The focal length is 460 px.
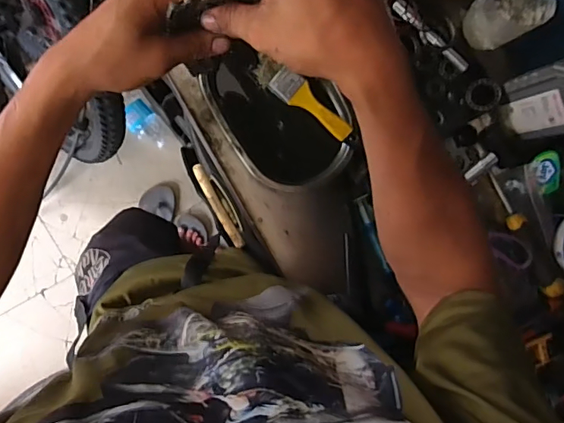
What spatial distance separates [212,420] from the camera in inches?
10.41

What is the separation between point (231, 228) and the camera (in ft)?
2.28

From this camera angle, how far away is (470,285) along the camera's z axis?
14.82 inches

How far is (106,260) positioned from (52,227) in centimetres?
78.2

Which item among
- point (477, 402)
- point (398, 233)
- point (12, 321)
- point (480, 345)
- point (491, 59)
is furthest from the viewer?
point (12, 321)

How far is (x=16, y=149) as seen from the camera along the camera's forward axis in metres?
0.34

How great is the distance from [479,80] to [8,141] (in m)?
0.55

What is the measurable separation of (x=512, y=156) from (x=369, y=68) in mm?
410

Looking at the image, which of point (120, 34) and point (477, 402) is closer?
point (477, 402)

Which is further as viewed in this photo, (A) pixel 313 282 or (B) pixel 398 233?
(A) pixel 313 282

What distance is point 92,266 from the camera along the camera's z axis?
713 millimetres

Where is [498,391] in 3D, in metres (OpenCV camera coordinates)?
(0.136, 0.114, 0.292)

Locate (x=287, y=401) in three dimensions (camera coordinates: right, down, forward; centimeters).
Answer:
(0.3, 10.9, 26.1)

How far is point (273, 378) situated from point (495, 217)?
1.511 feet

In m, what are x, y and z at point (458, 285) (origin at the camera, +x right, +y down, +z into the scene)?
(0.142, 0.060, 0.378)

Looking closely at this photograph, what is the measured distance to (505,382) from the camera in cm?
29.9

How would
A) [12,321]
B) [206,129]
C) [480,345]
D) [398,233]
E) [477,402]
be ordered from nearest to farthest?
1. [477,402]
2. [480,345]
3. [398,233]
4. [206,129]
5. [12,321]

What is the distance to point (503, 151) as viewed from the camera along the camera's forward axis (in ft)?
2.03

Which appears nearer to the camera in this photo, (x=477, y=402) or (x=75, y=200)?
(x=477, y=402)

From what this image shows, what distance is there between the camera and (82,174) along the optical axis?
1.38 metres

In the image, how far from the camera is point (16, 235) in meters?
0.37

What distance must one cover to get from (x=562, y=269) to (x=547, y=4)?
31.7 centimetres

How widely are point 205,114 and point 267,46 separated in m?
0.29
